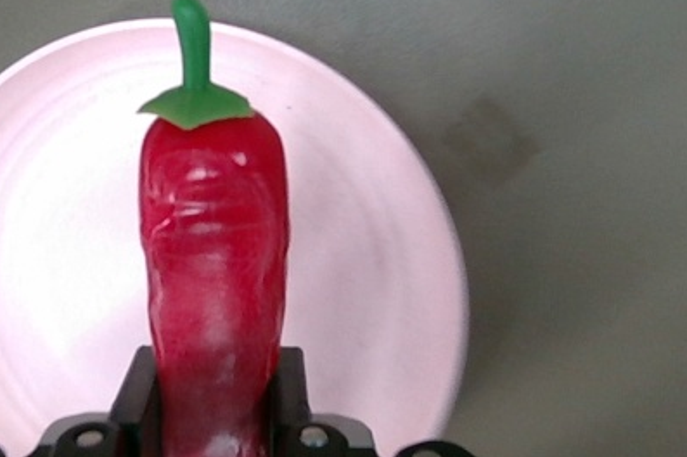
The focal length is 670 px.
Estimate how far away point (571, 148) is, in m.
0.233
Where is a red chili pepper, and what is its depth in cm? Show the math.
Pixel: (213, 206)
Edges: (147, 268), (284, 268)
Span in the image = 284 − 147 = 137 px
True span ≈ 2.8 cm
Distance = focal length × true span ÷ span in the image = 670 × 2.8 ÷ 137 = 13.7 cm
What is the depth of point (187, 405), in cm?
13.8
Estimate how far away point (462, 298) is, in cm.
22.0
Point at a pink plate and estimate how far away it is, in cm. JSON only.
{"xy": [25, 281], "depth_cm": 25.7}
